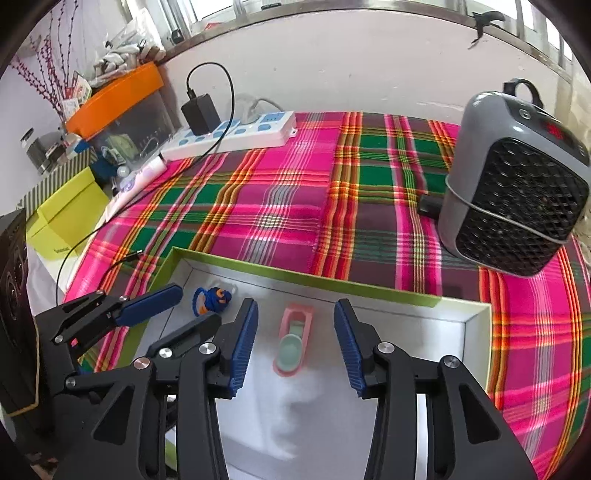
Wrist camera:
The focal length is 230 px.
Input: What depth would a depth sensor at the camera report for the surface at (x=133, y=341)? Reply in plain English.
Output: In camera coordinates, the surface at (x=133, y=341) has a depth of 13.6 centimeters.
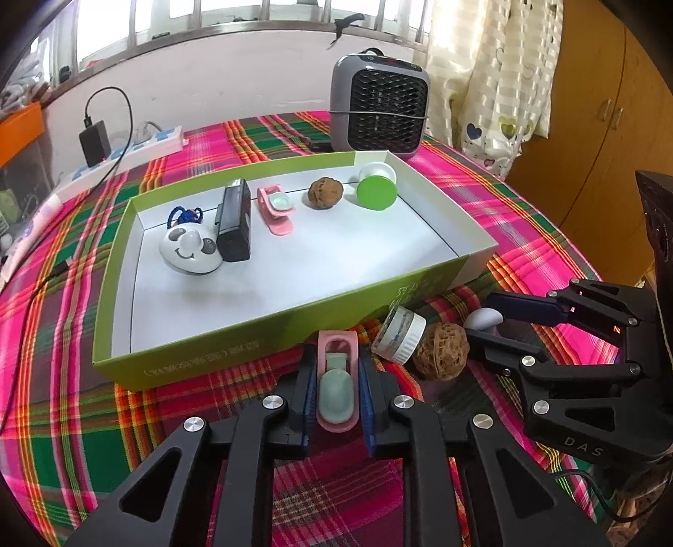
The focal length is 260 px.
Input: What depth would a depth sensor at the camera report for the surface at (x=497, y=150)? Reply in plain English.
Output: In camera coordinates, the surface at (x=497, y=150) has a depth of 59.4 centimeters.
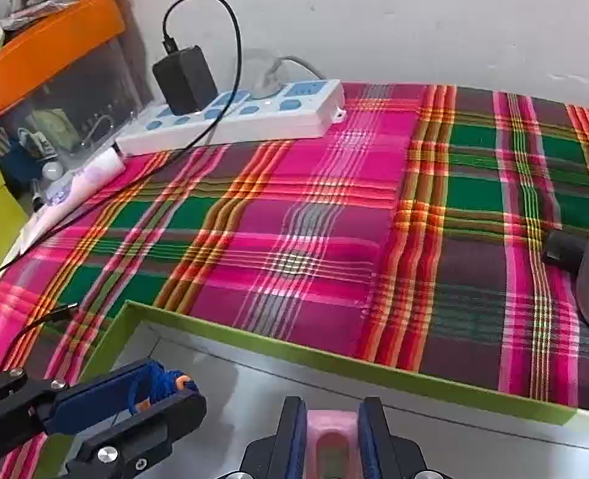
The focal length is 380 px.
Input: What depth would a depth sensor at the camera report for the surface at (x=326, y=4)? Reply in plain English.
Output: In camera coordinates, the surface at (x=326, y=4) has a depth of 38.4 centimeters.
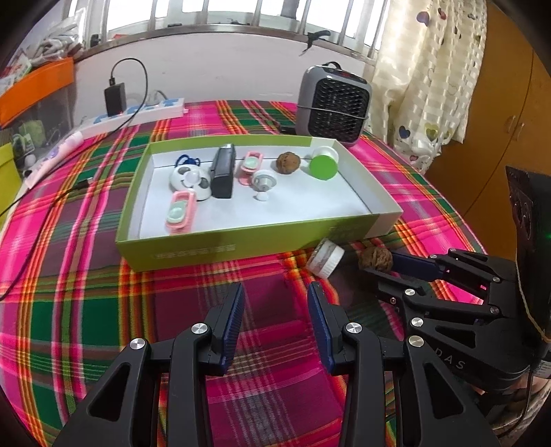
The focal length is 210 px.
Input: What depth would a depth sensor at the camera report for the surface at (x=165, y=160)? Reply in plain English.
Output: In camera coordinates, the surface at (x=165, y=160) has a depth of 21.2 centimeters.
